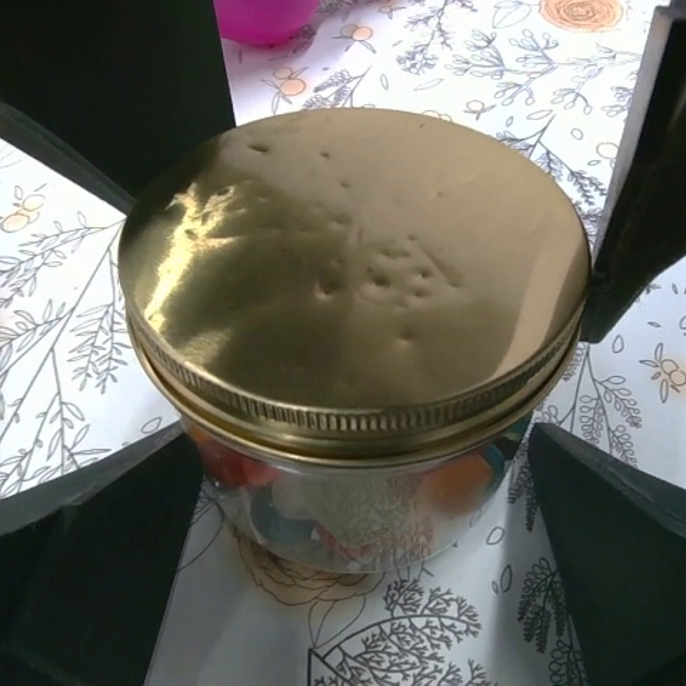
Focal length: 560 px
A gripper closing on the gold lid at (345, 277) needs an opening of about 7.4cm.
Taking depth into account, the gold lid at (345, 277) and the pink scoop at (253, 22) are 18.2cm apart.
